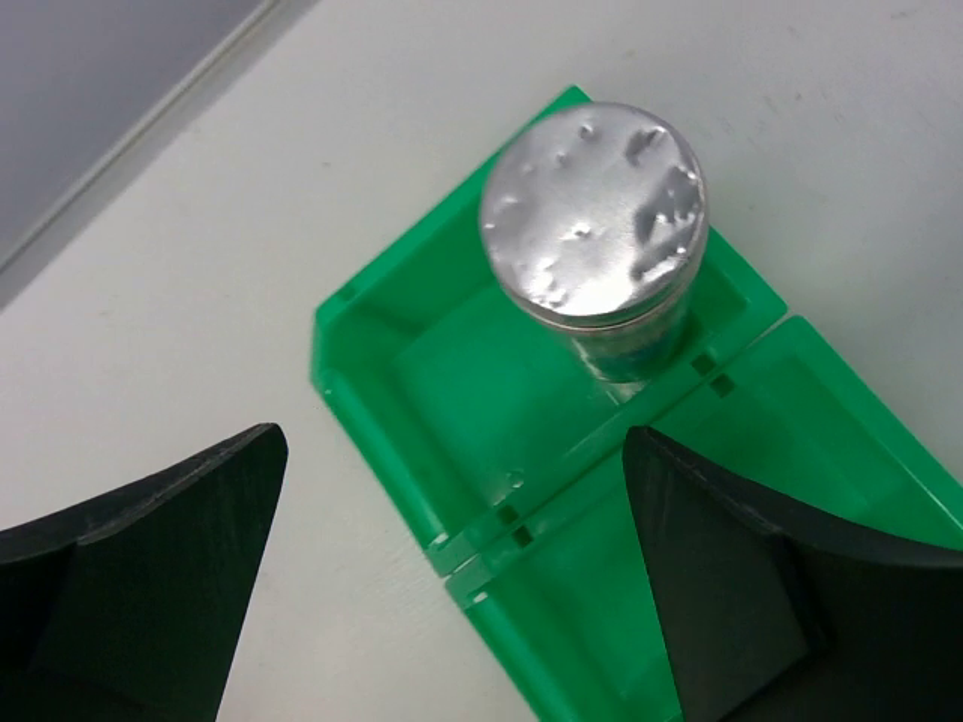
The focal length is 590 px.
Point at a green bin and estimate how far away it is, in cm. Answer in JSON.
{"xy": [384, 346], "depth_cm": 29.7}
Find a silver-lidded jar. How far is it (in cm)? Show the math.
Position in the image: (595, 211)
Edge pixels: (530, 313), (690, 147)
Size in pixels = sqrt((690 - 530)^2 + (313 - 147)^2) = 231 px
Real size ≈ 5.5 cm
Depth = focal length * real size / size in pixels = 590 * 5.5 / 231 = 14.0 cm
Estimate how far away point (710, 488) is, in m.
0.099
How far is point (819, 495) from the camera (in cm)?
25.4
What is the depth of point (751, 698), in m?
0.082
